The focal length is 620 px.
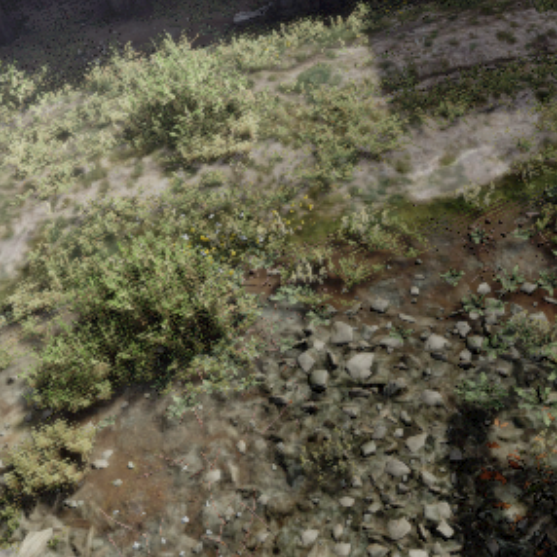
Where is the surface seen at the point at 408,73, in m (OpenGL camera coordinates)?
(1.73, 2.66, -8.62)

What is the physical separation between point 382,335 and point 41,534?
351 centimetres

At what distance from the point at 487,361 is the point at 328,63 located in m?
5.38

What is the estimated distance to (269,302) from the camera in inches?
255

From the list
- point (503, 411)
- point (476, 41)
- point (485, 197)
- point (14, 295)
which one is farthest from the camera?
point (476, 41)

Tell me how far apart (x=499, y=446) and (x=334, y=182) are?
373 cm

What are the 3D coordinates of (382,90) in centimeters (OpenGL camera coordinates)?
(137, 240, -849)

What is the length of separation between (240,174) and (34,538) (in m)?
4.73

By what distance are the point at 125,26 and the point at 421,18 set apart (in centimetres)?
528

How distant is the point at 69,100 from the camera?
10021 mm

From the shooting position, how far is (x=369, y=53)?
9120 mm

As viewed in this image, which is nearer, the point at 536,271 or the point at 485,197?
the point at 536,271

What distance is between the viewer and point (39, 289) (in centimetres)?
727

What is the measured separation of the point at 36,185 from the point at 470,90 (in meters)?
5.70

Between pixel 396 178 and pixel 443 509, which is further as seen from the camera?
pixel 396 178

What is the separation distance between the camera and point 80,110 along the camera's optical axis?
31.5ft

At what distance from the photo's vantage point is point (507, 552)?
170 inches

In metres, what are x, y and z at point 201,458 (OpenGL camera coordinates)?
(-0.67, -1.61, -5.36)

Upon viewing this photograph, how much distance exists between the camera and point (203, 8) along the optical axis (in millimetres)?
11498

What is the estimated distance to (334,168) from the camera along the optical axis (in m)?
7.49

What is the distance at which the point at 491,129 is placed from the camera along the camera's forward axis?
741cm

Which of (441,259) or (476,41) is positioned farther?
(476,41)

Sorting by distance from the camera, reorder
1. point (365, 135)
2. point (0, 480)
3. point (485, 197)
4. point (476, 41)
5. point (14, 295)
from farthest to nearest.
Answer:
1. point (476, 41)
2. point (365, 135)
3. point (14, 295)
4. point (485, 197)
5. point (0, 480)
